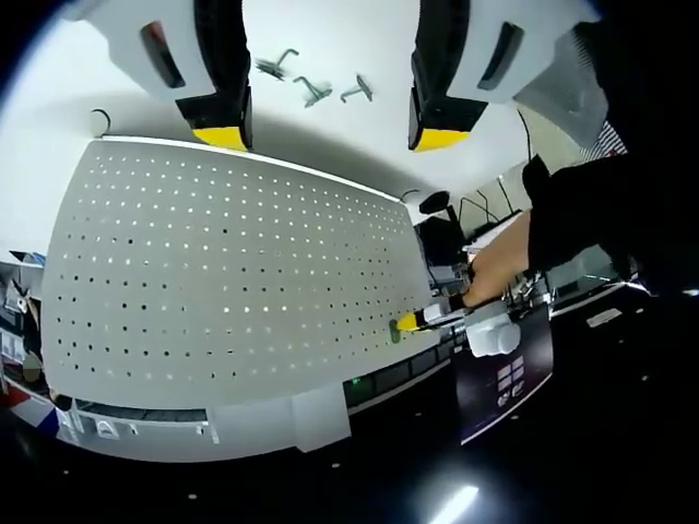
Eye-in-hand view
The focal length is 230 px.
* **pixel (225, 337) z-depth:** 9.3 in
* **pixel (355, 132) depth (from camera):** 13.6 in
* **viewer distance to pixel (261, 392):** 9.2 in
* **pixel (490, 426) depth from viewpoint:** 19.2 in
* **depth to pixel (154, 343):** 7.1 in
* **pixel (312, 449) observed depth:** 86.1 in
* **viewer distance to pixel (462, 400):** 20.3 in
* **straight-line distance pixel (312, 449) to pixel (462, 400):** 107.3 in
